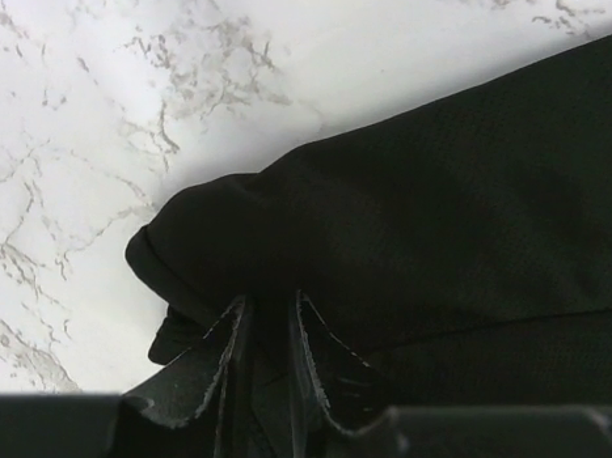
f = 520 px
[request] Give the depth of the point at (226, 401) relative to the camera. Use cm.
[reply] 7.5
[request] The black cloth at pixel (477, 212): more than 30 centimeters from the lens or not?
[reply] no
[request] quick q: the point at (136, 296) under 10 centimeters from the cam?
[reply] no
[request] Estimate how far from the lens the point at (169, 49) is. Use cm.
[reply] 14.0
